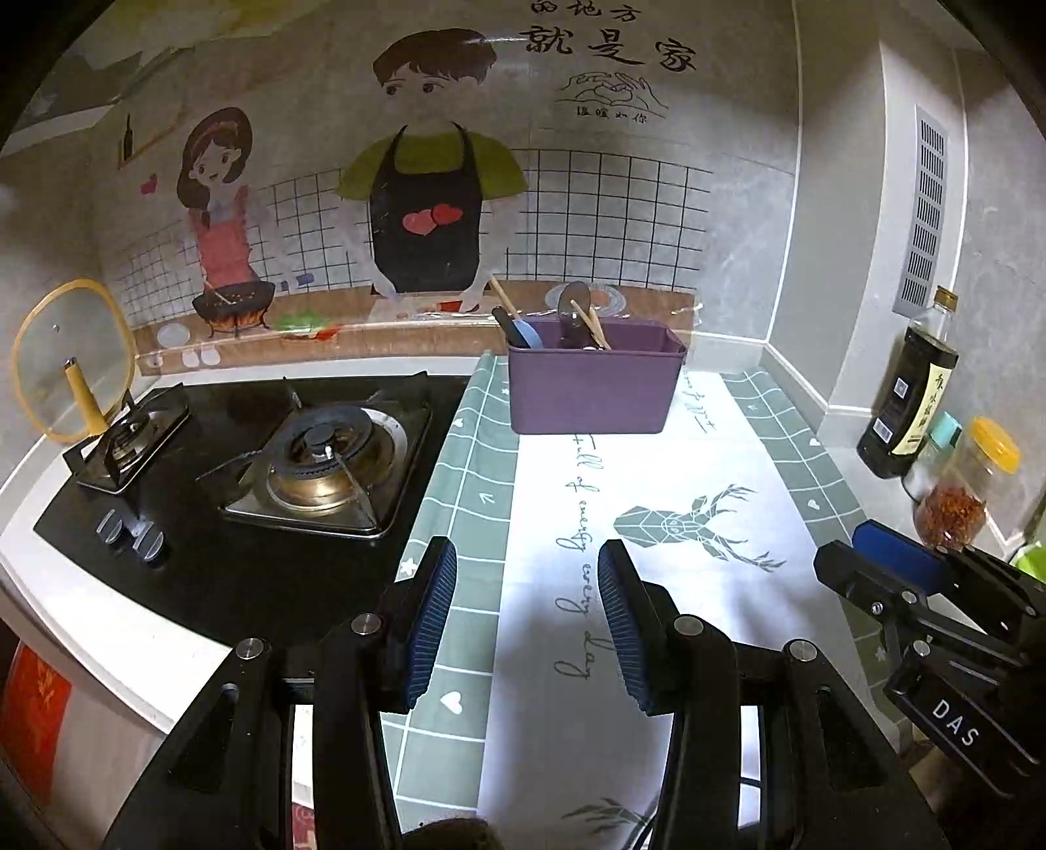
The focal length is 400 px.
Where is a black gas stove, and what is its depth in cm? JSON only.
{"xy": [252, 509], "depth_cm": 33.1}
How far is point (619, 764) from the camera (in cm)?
18.2
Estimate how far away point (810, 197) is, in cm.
38.3
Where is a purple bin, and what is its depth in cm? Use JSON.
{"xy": [561, 391], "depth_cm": 41.4}
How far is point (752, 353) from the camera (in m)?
0.570
